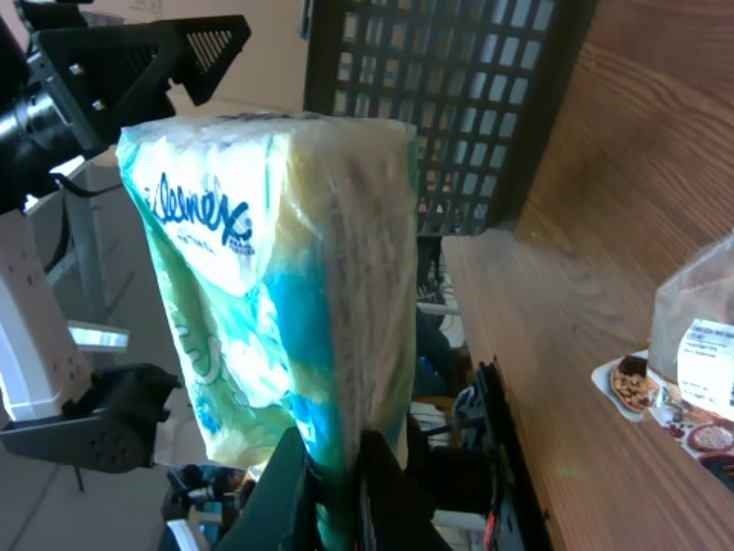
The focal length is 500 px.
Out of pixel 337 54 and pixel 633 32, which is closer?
pixel 633 32

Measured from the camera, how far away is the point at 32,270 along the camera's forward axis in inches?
16.09

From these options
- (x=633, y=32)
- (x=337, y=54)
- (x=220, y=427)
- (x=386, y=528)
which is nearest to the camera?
(x=386, y=528)

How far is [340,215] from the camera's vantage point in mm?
69

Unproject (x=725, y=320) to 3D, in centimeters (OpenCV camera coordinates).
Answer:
(15.6, 2.0, 22.0)

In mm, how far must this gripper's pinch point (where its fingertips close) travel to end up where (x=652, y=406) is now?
226

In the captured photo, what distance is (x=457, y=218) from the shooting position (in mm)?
606

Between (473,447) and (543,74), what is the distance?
0.400 metres

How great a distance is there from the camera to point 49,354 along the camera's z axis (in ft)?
1.367

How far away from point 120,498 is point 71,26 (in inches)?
177.26

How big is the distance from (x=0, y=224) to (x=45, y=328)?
9.4cm

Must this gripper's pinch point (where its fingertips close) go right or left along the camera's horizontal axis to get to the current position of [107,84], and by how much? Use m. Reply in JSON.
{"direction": "left", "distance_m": 0.149}

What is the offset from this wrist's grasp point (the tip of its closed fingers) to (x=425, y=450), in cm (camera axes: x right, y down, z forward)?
(6.1, 13.8, 39.6)

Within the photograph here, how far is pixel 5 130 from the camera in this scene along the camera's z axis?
1.098 ft

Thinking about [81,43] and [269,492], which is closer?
[269,492]

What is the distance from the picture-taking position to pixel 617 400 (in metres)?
0.281

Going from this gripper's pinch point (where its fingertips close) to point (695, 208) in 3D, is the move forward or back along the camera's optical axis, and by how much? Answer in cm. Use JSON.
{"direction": "forward", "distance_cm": 22.8}

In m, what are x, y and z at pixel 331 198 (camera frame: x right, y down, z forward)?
(-0.005, -0.010, 0.067)

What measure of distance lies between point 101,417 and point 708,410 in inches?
16.93

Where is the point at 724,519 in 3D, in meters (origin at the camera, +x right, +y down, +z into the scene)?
(0.191, 0.130, 0.271)

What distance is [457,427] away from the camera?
0.550m

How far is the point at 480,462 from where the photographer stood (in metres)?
0.507

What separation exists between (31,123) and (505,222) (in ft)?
1.686

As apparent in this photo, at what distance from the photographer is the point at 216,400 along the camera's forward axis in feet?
0.344

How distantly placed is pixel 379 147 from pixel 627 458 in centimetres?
35.8

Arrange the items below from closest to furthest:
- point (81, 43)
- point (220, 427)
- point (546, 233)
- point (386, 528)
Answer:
point (386, 528) → point (220, 427) → point (81, 43) → point (546, 233)

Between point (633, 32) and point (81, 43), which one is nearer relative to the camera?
point (81, 43)
